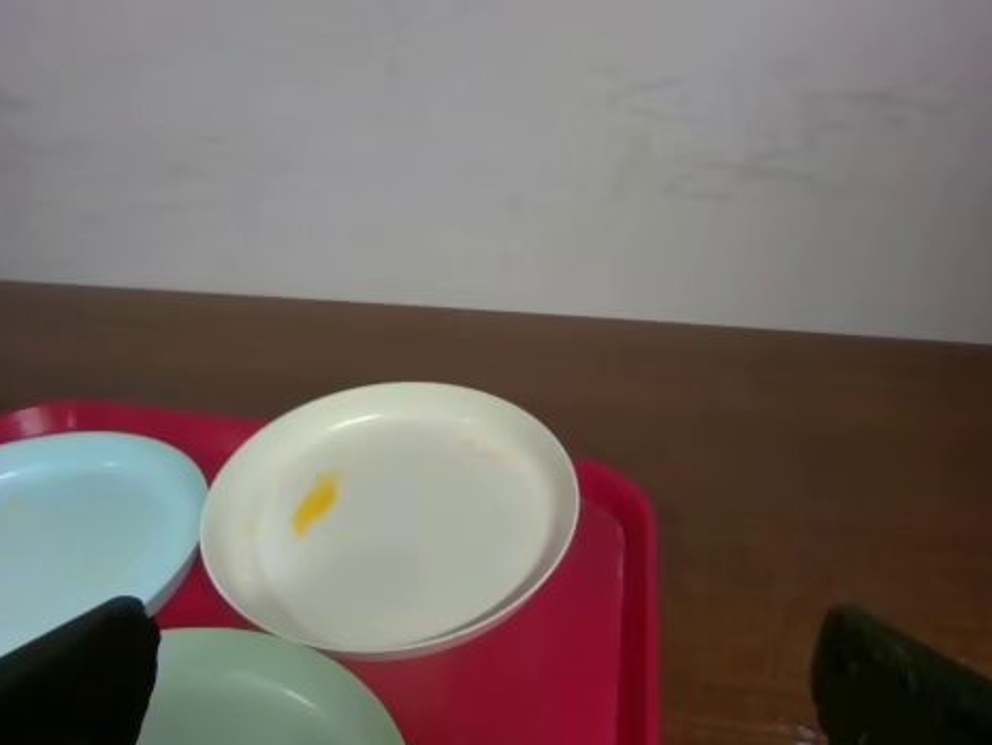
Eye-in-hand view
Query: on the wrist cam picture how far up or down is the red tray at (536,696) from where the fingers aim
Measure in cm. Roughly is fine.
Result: 16 down
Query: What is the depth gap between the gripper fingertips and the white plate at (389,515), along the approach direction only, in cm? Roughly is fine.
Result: 23
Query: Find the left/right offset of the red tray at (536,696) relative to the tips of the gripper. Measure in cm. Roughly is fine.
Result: 2 right
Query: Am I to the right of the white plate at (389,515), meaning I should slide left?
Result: Yes.
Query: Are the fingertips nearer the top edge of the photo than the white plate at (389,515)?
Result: No.
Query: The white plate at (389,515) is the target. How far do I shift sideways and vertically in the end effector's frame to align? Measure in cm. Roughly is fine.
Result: 5 left, 15 down
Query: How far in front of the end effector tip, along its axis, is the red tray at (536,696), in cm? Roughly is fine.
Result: 13
